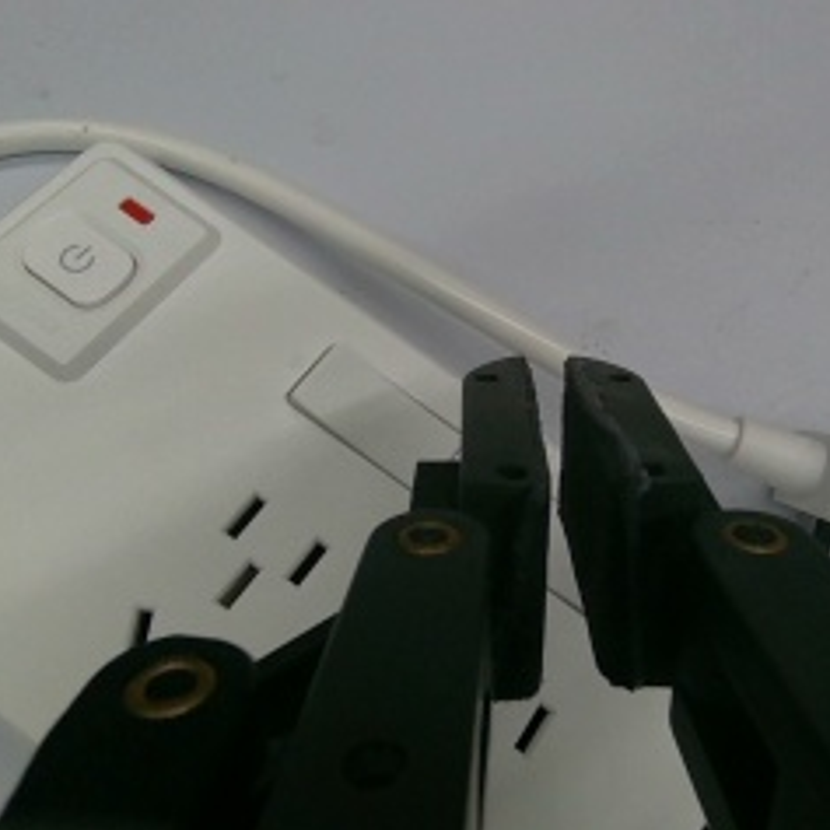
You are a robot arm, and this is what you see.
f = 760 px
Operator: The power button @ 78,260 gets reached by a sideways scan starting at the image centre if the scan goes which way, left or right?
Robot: left
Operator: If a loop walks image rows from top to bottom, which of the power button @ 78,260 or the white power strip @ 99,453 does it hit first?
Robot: the power button
